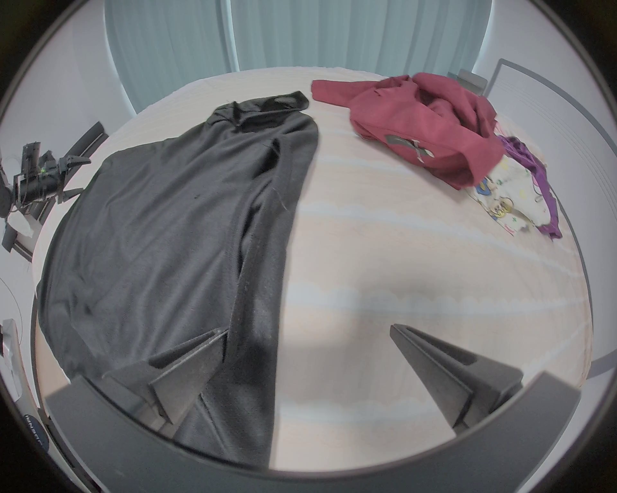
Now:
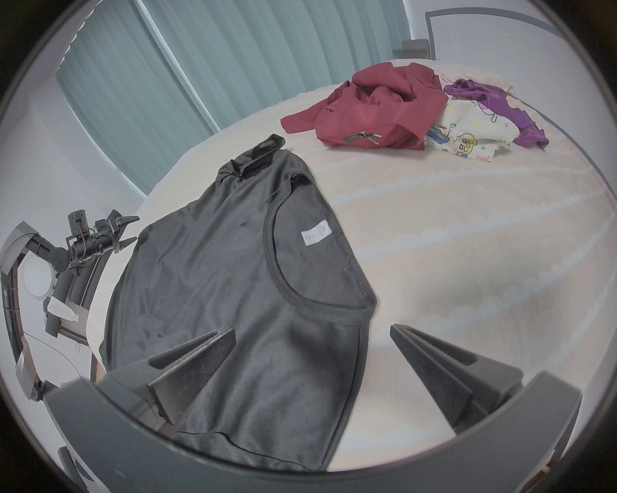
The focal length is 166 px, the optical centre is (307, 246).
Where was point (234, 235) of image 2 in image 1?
[199, 205]
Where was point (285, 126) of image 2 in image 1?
[315, 91]
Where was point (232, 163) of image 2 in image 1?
[234, 106]
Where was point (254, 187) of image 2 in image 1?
[249, 147]
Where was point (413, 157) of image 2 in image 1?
[450, 196]
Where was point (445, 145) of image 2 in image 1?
[482, 198]
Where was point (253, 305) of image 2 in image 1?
[198, 325]
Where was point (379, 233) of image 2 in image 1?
[394, 284]
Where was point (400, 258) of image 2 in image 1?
hidden
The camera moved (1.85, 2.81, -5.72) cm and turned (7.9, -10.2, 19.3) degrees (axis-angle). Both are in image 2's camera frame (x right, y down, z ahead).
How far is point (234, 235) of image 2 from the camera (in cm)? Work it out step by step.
Match in image 1: (199, 205)
Lens distortion: too large to triangulate
Estimated depth: about 21.6 cm
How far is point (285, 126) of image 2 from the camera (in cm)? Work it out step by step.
Match in image 1: (315, 91)
Lens distortion: too large to triangulate
Estimated depth: about 36.5 cm
